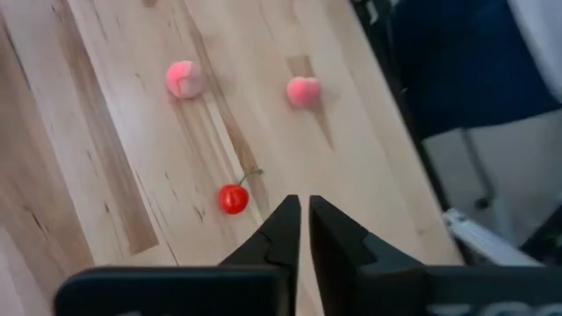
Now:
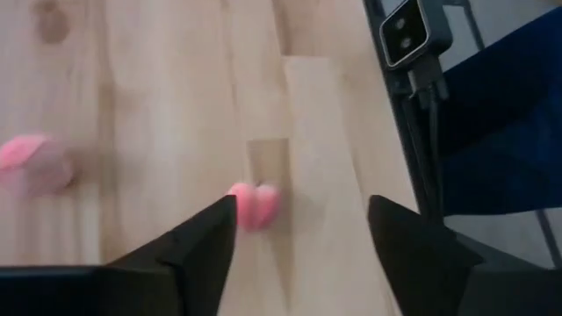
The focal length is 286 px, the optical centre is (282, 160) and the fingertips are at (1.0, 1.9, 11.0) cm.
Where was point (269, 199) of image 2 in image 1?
[313, 86]
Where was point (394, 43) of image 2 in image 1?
out of view
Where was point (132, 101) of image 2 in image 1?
[212, 41]
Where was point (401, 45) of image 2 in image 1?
out of view
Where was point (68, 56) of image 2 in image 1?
[164, 14]
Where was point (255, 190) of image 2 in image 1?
[305, 81]
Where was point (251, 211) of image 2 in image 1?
[306, 93]
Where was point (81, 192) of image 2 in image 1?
[204, 98]
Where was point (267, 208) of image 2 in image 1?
[314, 90]
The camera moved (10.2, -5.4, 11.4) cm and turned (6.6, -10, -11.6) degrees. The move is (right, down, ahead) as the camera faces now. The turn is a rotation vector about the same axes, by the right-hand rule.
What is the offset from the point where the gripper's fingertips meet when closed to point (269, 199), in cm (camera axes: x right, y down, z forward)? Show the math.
In image 1: (313, 86)
Lens distortion: small
With the camera's turn undone = (313, 86) rotated by (-6.6, 10, 11.6) degrees = (375, 131)
Disparity in x = 375 − 269 = 106 px
Pixels from centre = 375 − 282 = 93 px
Depth = (focal length × move right − pixels from centre × move ahead) ÷ disparity = (286 × 10.2 − 93 × 11.4) ÷ 106 = (2917.2 − 1060.2) ÷ 106 = 1857 ÷ 106 = 17.5 cm
Right of the camera = (x − centre x) × depth ÷ focal length = (269 − 282) × 17.5 ÷ 286 = -0.8 cm
Down from the camera = (y − centre y) × depth ÷ focal length = (199 − 160) × 17.5 ÷ 286 = 2.4 cm
Offset = (right, down, depth) − fingertips = (-0.8, 2.4, 17.5) − (1.0, 1.9, 11.0) = (-1.8, 0.5, 6.5) cm
Between the fingers? no
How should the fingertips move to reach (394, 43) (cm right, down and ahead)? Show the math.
In image 1: out of view, so can't triangulate
Depth ≈ 24.0 cm
Right of the camera ≈ 9.5 cm
Down from the camera ≈ -10.0 cm
Offset = (right, down, depth) − fingertips = (9.5, -10.0, 24.0) − (1.0, 1.9, 11.0) = (8.5, -11.9, 13.0) cm
Between the fingers? no
